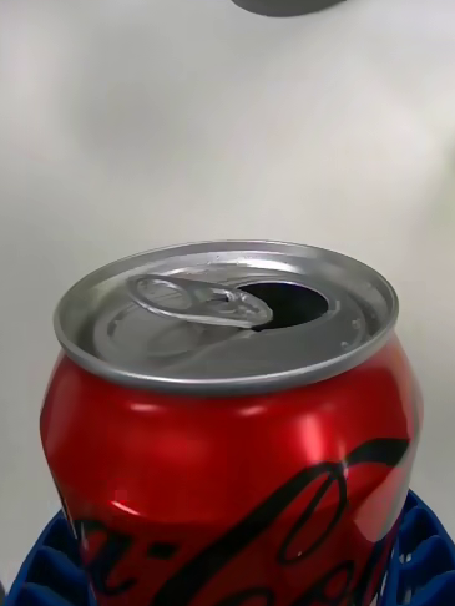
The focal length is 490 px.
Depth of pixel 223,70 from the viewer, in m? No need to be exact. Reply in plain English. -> 0.45 m.
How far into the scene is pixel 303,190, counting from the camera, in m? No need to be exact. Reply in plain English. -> About 0.39 m.
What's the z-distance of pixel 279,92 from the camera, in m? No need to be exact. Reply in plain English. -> Roughly 0.42 m.
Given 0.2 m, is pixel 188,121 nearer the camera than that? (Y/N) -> N.
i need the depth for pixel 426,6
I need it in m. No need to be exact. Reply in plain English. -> The depth is 0.42 m.
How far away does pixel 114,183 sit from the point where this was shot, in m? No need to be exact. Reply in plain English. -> 0.43 m from the camera.
